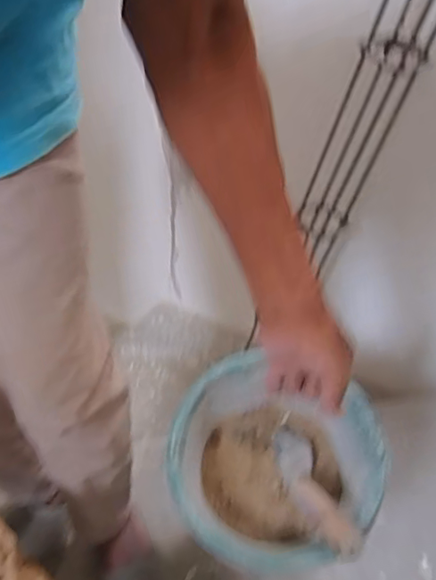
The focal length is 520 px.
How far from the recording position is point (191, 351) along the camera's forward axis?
134.0cm

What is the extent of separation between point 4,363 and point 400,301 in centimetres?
82.1

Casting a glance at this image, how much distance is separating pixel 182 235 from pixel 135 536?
82.3 centimetres

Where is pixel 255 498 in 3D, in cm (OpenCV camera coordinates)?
(5.2, 29.4, 69.9)

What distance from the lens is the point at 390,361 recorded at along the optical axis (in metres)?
1.070

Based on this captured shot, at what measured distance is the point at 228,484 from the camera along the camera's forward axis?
0.707 meters

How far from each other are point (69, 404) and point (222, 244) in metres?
0.963

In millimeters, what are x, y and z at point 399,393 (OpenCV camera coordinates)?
(343, 208, 1035)

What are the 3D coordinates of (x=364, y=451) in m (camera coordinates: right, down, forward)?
(0.178, 0.204, 0.646)

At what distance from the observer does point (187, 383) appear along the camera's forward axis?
1.259m

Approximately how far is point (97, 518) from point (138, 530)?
115mm

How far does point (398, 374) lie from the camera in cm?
105.1

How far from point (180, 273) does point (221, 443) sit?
0.748 m

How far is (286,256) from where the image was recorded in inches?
17.67

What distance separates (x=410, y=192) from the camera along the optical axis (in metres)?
1.073

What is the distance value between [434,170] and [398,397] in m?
0.414

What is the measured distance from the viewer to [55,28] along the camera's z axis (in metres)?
0.390

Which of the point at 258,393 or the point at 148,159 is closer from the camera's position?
the point at 258,393

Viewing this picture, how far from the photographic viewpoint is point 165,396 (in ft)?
4.060
